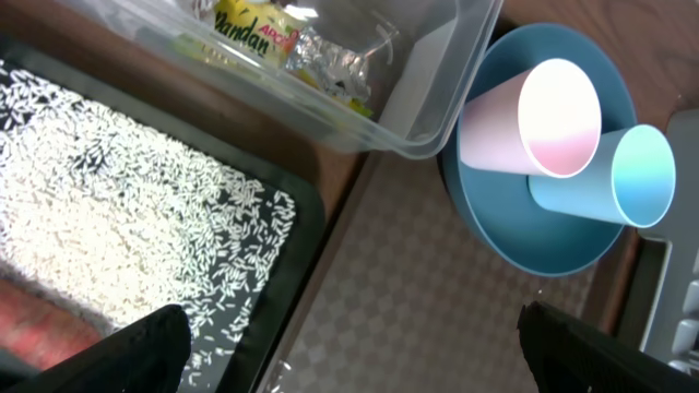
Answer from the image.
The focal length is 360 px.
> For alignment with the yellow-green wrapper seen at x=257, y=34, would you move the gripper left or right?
Left
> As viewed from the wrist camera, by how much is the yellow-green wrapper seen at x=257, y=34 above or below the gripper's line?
0.066 m up
